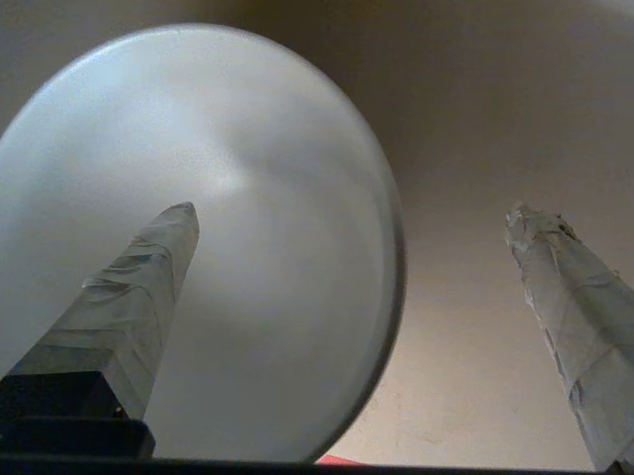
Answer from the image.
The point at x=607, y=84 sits 17.2 cm from the camera.
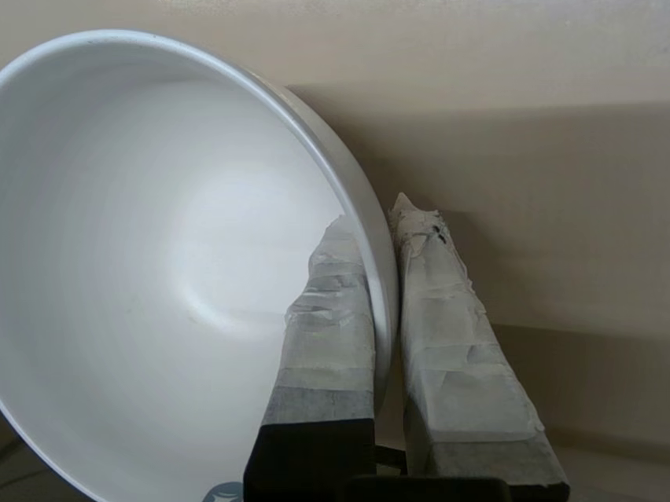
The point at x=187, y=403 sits 16.2 cm from the camera.
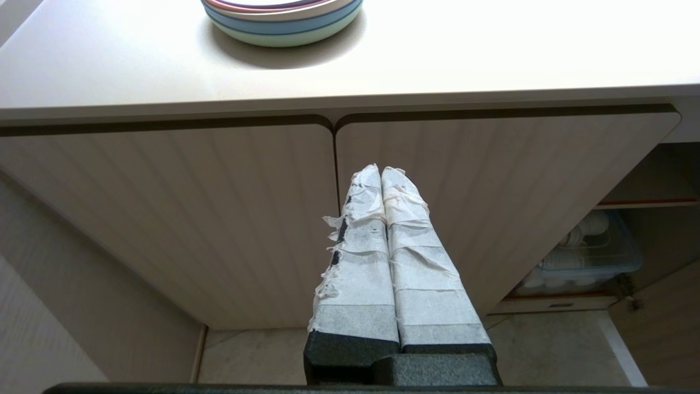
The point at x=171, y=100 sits 37.2 cm from the camera.
